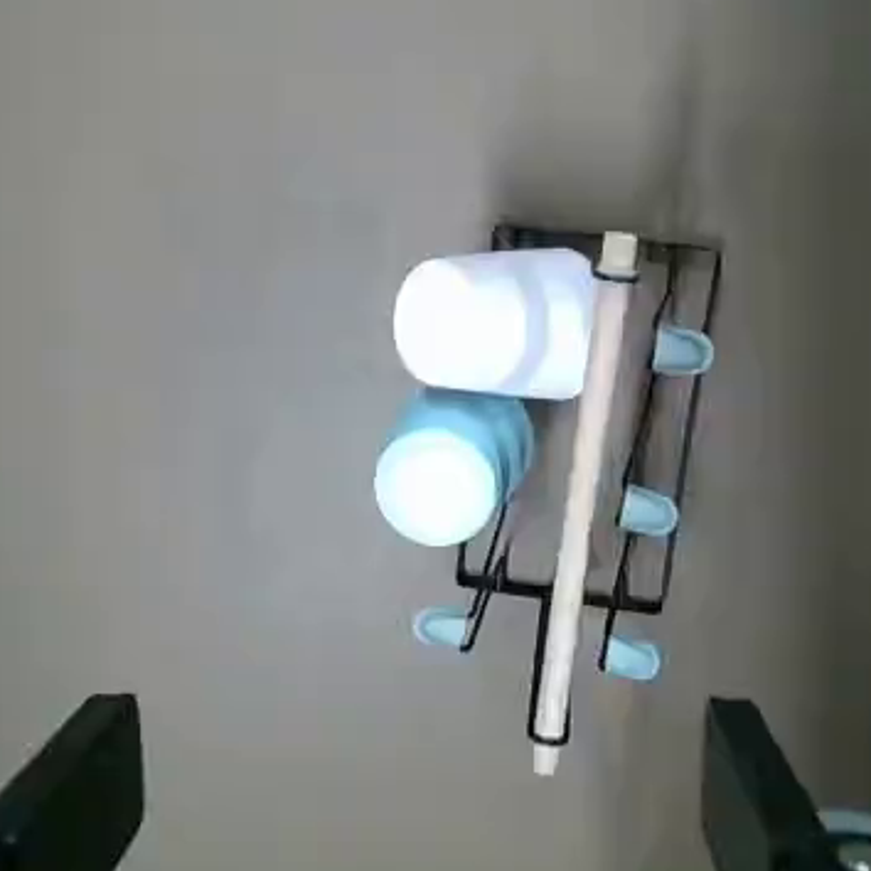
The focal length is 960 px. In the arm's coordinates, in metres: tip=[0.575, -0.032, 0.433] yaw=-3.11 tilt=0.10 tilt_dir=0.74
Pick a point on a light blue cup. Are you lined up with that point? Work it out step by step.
Light blue cup: pixel (451, 468)
Going straight down, the gripper lands at: (518, 391)
Offset right in the picture ≈ -0.029 m
Offset up in the picture ≈ -0.030 m
Picture right, in the arm's axes = (cos(yaw), sin(yaw)) = (cos(-3.11), sin(-3.11)) = (-1.000, -0.032)
Picture up, in the arm's axes = (-sin(yaw), cos(yaw)) = (0.032, -1.000)
Move = offset right * picture right + offset up * picture up = -0.029 * (-1.000, -0.032) + (-0.030) * (0.032, -1.000) = (0.028, 0.031) m
Target = tip + move = (0.575, -0.032) + (0.028, 0.031) = (0.603, -0.001) m
Distance to move = sqrt(0.028^2 + 0.031^2) = 0.042 m
Lined up (within 0.02 m)? 0.042 >= 0.02, so no
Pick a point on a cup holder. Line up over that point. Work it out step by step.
Cup holder: pixel (576, 485)
Going straight down, the gripper lands at: (518, 391)
Offset right in the picture ≈ 0.027 m
Offset up in the picture ≈ -0.035 m
Picture right, in the arm's axes = (cos(yaw), sin(yaw)) = (cos(-3.11), sin(-3.11)) = (-1.000, -0.032)
Picture up, in the arm's axes = (-sin(yaw), cos(yaw)) = (0.032, -1.000)
Move = offset right * picture right + offset up * picture up = 0.027 * (-1.000, -0.032) + (-0.035) * (0.032, -1.000) = (-0.028, 0.034) m
Target = tip + move = (0.575, -0.032) + (-0.028, 0.034) = (0.547, 0.002) m
Distance to move = sqrt((-0.028)^2 + 0.034^2) = 0.044 m
Lined up already (within 0.02 m)? 0.044 >= 0.02, so no
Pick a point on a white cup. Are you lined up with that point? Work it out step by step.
White cup: pixel (493, 323)
Going straight down, the gripper lands at: (518, 391)
Offset right in the picture ≈ -0.010 m
Offset up in the picture ≈ 0.033 m
Picture right, in the arm's axes = (cos(yaw), sin(yaw)) = (cos(-3.11), sin(-3.11)) = (-1.000, -0.032)
Picture up, in the arm's axes = (-sin(yaw), cos(yaw)) = (0.032, -1.000)
Move = offset right * picture right + offset up * picture up = -0.010 * (-1.000, -0.032) + 0.033 * (0.032, -1.000) = (0.011, -0.033) m
Target = tip + move = (0.575, -0.032) + (0.011, -0.033) = (0.586, -0.065) m
Distance to move = sqrt(0.011^2 + (-0.033)^2) = 0.035 m
Lined up (within 0.02 m)? 0.035 >= 0.02, so no
